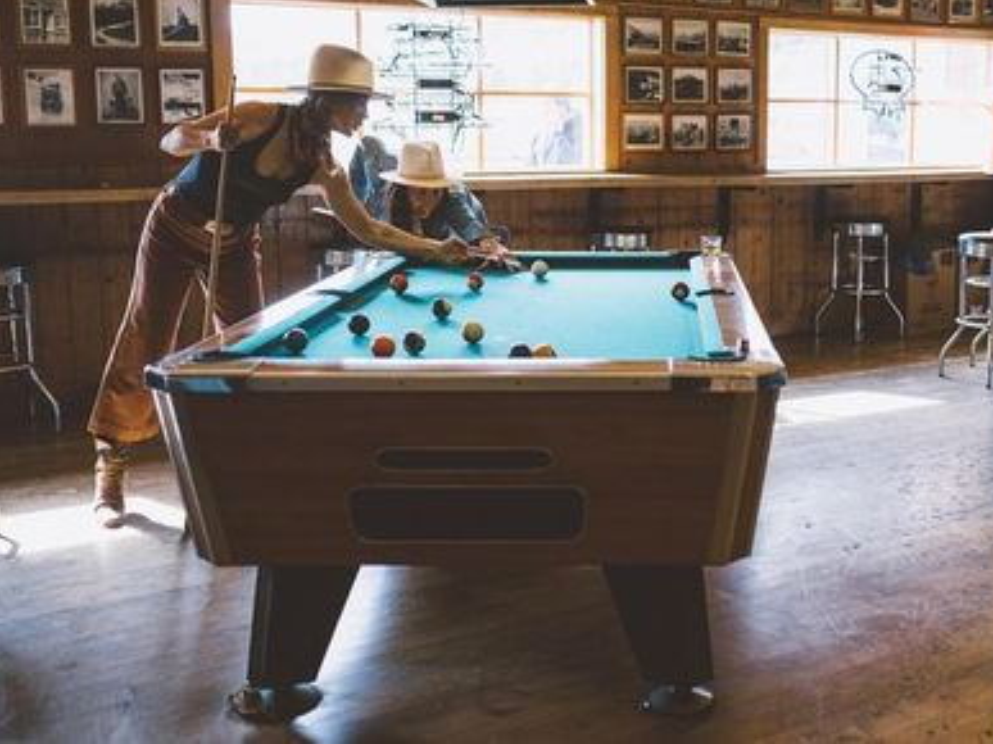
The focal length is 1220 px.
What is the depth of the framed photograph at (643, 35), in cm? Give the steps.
Endpoints: (622, 35), (663, 35)
Real size ≈ 24.5 cm
Size in the image = 663 − 622 = 41 px
Distance = focal length × real size / size in the image = 1220 × 24.5 / 41 = 729.0 cm
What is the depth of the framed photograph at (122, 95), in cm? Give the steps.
Endpoints: (119, 67), (119, 124)
Real size ≈ 28.2 cm
Size in the image = 124 − 67 = 57 px
Distance = focal length × real size / size in the image = 1220 × 28.2 / 57 = 603.6 cm
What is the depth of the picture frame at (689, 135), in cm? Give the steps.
Endpoints: (670, 132), (709, 132)
Real size ≈ 24.9 cm
Size in the image = 709 − 670 = 39 px
Distance = focal length × real size / size in the image = 1220 × 24.9 / 39 = 778.9 cm
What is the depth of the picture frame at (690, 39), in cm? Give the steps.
Endpoints: (671, 37), (709, 37)
Real size ≈ 23.6 cm
Size in the image = 709 − 671 = 38 px
Distance = focal length × real size / size in the image = 1220 × 23.6 / 38 = 757.7 cm
